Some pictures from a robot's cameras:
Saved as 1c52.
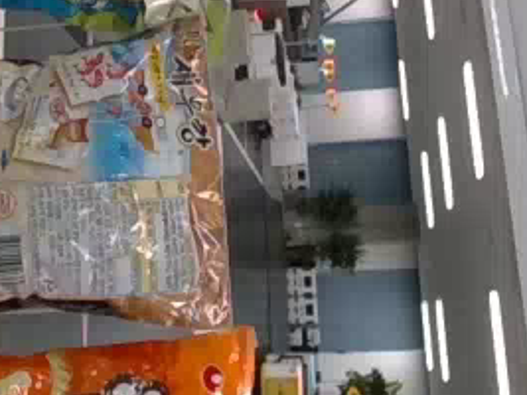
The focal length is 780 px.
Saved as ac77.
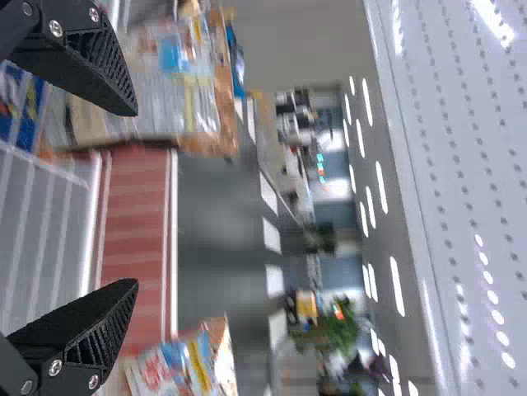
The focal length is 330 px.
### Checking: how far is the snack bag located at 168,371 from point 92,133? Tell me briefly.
About 22.3 centimeters, straight-line.

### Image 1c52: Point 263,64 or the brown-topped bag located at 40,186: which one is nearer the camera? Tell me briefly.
It looks like the brown-topped bag located at 40,186 is nearer.

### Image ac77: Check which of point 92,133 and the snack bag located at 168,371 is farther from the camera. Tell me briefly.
Point 92,133 sits farther back.

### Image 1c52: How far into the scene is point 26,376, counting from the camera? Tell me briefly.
Depth: 38.3 centimeters.

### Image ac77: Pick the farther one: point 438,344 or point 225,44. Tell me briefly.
That would be point 225,44.

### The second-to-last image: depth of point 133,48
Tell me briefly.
Its depth is about 41.4 centimeters.

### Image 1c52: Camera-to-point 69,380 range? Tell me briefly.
It's 39.0 centimeters away.

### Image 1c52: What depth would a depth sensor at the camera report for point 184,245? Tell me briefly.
It's roughly 40.9 centimeters from the lens.

